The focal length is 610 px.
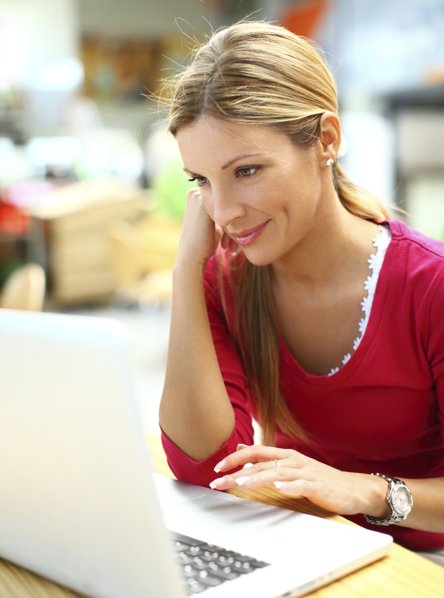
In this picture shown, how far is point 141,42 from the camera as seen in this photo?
316 inches

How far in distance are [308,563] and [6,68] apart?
23.0 feet

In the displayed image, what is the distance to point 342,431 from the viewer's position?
1.00m

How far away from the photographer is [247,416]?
99cm

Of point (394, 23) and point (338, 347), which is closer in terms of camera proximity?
point (338, 347)

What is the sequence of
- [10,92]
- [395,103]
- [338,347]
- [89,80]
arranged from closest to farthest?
[338,347] < [395,103] < [10,92] < [89,80]

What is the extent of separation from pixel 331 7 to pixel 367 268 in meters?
4.48

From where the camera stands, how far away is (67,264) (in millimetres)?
5543

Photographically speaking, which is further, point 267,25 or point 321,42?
point 321,42

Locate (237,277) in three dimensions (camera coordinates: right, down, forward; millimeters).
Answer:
(28, -37, 1076)

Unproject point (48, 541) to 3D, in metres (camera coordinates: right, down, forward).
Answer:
(-0.15, 0.22, 0.54)

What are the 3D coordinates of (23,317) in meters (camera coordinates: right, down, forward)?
(-0.15, 0.01, 0.48)

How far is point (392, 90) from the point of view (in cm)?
436

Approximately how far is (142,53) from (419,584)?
8349mm

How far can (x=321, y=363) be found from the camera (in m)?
1.02

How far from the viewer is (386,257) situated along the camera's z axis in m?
0.95

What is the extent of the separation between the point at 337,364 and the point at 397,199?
330 cm

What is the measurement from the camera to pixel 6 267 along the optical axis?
559 cm

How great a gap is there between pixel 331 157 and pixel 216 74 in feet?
0.70

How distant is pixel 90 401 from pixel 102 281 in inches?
213

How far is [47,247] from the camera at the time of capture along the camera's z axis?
18.6 feet

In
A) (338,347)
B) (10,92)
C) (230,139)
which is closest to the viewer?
(230,139)
